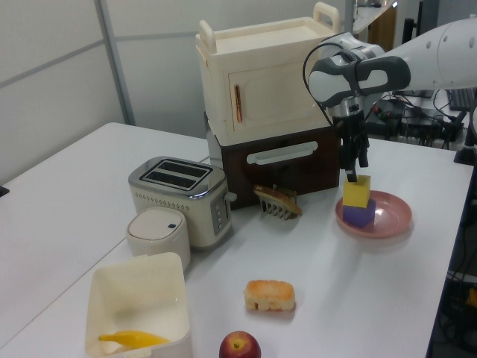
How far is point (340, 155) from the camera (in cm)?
108.6
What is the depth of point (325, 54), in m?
1.029
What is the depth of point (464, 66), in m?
0.693
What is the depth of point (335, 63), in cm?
92.1
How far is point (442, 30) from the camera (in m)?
0.737
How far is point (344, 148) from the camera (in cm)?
107.6
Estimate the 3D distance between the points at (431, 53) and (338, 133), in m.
0.385
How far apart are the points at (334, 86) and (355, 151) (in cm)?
24.3
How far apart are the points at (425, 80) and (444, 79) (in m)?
0.035
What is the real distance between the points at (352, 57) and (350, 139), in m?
0.223
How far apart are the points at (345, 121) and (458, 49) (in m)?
0.400
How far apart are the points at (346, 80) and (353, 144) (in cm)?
26.0
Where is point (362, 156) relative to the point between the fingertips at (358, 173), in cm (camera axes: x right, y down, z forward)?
1.6, -4.5, 2.2
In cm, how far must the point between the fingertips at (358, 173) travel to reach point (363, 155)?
5.4
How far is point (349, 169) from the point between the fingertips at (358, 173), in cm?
6.7
